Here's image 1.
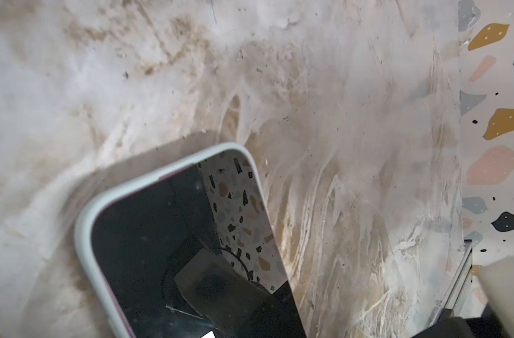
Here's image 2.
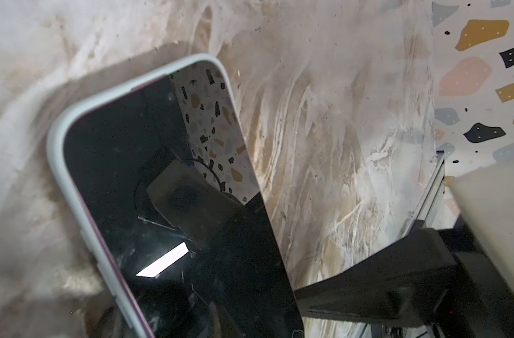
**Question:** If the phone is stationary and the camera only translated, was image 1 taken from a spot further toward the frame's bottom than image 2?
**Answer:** no

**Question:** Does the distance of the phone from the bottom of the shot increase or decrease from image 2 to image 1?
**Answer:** decrease

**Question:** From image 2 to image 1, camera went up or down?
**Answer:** up

